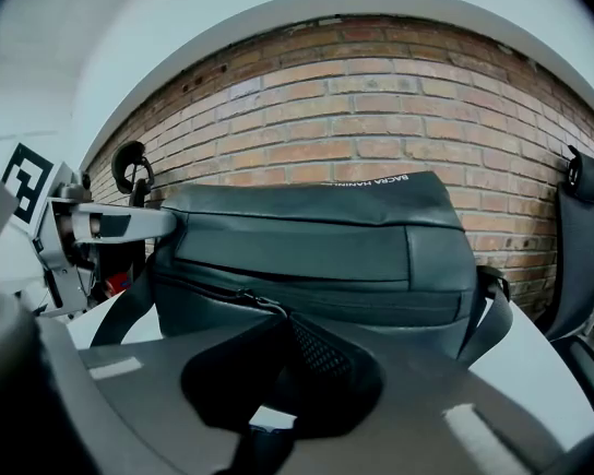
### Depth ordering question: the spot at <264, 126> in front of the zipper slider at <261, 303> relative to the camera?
no

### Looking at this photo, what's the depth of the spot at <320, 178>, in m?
approx. 0.425m

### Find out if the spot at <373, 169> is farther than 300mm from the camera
yes

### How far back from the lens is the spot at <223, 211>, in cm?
approx. 14.0cm

